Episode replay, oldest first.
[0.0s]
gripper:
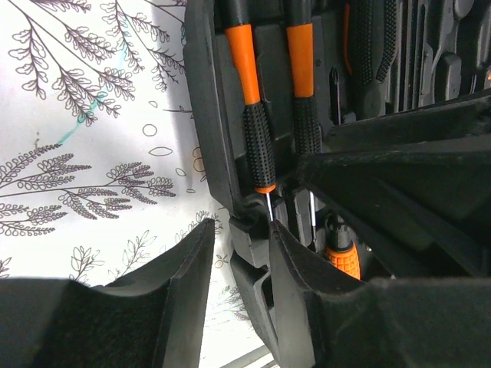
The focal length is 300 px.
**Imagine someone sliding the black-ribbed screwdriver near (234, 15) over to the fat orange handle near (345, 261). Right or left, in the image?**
right

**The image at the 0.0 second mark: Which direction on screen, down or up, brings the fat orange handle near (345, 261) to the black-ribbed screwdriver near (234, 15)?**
up

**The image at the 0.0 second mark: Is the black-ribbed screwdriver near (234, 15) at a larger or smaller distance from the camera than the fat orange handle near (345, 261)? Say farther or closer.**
closer

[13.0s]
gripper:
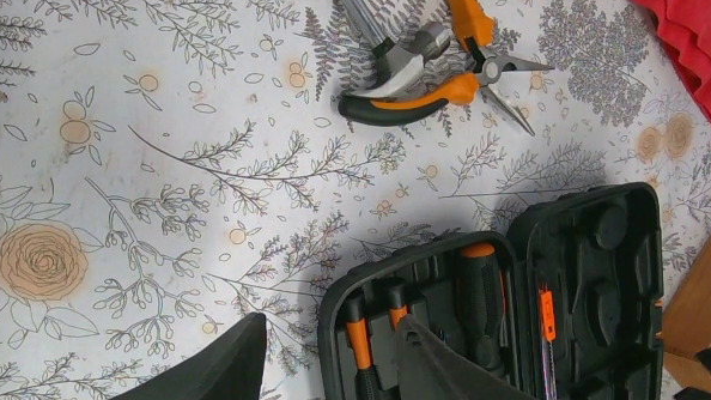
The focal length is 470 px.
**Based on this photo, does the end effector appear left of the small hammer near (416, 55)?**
Yes.

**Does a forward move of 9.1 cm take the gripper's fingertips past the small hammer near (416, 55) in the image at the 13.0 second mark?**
No.

